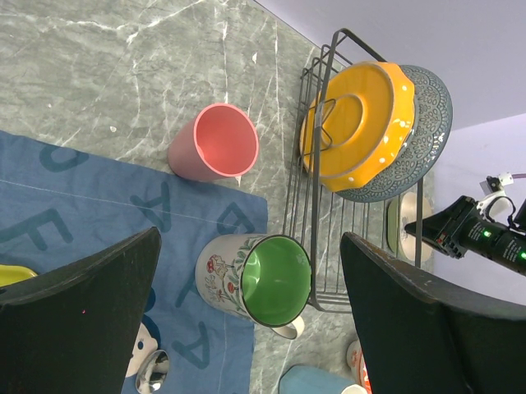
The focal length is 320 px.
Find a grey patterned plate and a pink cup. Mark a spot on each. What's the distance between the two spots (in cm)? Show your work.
Grey patterned plate: pixel (433, 108), depth: about 40.6 cm
Pink cup: pixel (216, 147), depth: about 40.3 cm
Offset in the image plane: about 27.9 cm
Depth offset = 40.6 - 40.3 = 0.3 cm
Distance = sqrt(offset in the image plane^2 + depth offset^2) = sqrt(27.9^2 + 0.3^2) = 27.9 cm
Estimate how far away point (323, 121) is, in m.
0.488
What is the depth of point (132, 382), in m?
0.352
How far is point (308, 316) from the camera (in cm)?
52.6
